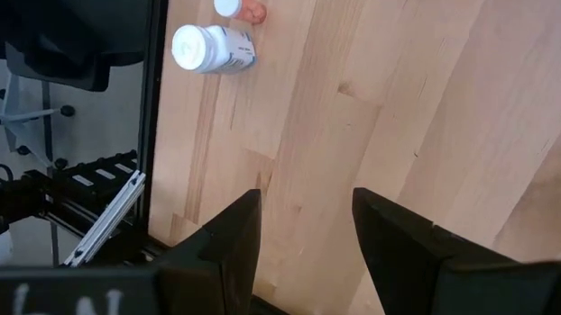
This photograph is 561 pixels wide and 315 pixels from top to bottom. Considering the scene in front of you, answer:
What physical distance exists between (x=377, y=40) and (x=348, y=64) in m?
0.03

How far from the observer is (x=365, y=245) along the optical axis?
0.306 feet

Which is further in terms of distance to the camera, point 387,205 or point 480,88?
point 480,88

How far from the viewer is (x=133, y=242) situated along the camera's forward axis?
0.46 m

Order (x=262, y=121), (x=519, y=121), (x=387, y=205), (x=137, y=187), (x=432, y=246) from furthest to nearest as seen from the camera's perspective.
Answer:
(x=137, y=187), (x=262, y=121), (x=519, y=121), (x=387, y=205), (x=432, y=246)

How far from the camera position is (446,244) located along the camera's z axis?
0.216 feet

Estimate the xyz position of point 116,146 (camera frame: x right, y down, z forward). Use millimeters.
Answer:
(-945, -65, 1672)

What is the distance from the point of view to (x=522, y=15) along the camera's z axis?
23.0cm

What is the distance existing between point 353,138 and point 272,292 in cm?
24.7

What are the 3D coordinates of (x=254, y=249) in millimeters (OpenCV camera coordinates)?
(-8, 30, 96)

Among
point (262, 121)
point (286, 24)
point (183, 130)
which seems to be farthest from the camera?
point (183, 130)

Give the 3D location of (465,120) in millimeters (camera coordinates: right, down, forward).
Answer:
(170, -34, 264)

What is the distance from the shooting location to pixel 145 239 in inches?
18.63

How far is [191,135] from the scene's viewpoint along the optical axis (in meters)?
0.40

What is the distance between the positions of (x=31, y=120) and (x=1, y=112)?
149 mm

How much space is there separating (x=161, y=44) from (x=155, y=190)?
21.6cm

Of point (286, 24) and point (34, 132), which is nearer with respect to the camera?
point (286, 24)

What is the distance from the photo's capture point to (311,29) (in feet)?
0.98

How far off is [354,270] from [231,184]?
18.8 cm

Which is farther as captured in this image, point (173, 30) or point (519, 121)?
point (173, 30)

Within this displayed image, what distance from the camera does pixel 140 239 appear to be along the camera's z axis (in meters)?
0.47

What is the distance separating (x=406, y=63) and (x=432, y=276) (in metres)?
0.26

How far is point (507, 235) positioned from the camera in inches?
10.72
